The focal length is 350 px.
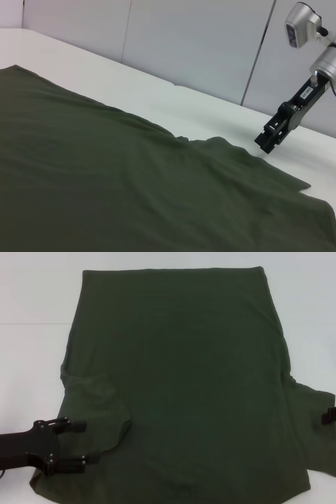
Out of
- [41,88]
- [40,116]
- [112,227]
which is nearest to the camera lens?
[112,227]

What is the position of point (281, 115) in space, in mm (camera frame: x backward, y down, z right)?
(-599, -18, 192)

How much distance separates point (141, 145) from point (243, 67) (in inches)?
17.84

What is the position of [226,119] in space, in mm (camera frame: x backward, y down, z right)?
(-791, -14, 130)

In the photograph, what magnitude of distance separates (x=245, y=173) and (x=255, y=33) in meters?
0.46

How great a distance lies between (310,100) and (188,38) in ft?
1.50

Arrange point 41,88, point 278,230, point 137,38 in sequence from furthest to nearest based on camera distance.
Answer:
point 137,38
point 41,88
point 278,230

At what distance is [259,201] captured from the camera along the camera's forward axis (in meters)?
0.48

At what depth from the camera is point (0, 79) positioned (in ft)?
2.31

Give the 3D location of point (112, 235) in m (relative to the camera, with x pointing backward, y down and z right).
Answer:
(-0.360, 0.112, -0.057)

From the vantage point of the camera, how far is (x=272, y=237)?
0.41 meters

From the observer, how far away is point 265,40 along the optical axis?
2.844 ft

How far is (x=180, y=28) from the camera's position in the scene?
3.135ft

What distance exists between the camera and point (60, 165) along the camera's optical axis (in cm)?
46.1

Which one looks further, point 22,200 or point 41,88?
point 41,88

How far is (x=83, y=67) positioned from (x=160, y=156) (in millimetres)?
485

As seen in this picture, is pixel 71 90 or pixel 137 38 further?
pixel 137 38

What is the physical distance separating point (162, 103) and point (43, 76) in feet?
0.89

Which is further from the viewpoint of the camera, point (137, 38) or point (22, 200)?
point (137, 38)

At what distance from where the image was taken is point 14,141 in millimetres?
492

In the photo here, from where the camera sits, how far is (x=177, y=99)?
0.85 m

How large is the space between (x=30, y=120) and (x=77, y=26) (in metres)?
0.62

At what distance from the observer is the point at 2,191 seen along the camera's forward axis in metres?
0.39
